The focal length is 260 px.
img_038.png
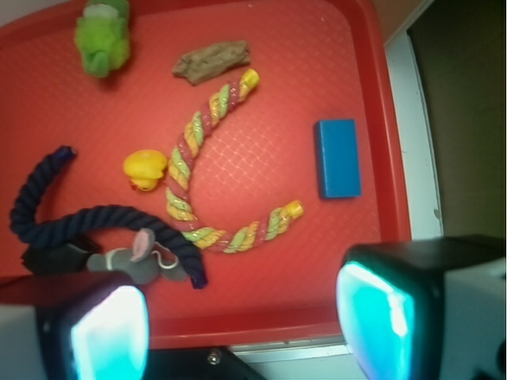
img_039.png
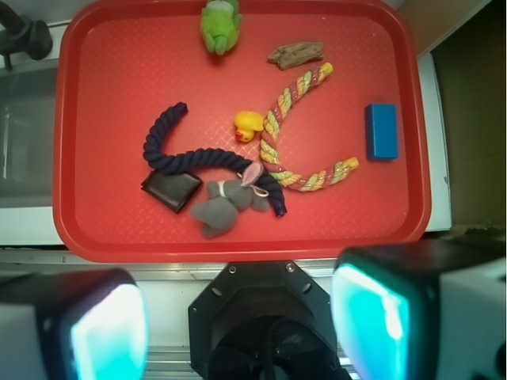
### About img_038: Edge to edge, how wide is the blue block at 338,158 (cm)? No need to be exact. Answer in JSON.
{"answer_cm": 3}

